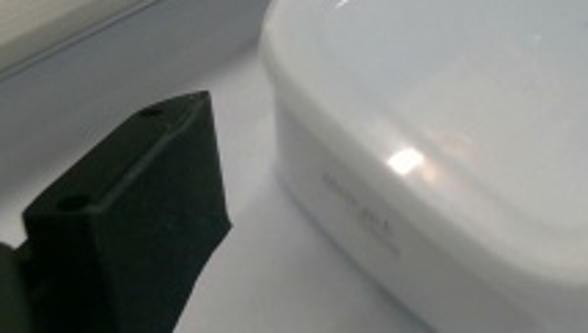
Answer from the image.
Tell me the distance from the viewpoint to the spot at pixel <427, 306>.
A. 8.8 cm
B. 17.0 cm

B.

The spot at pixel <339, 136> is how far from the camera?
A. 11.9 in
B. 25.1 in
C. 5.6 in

C.

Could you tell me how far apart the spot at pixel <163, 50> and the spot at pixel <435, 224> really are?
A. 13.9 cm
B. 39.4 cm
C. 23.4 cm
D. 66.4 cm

A.

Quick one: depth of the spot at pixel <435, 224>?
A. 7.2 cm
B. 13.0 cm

B.

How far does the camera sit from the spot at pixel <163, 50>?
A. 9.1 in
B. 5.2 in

A.

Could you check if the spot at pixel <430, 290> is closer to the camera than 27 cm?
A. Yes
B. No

A.

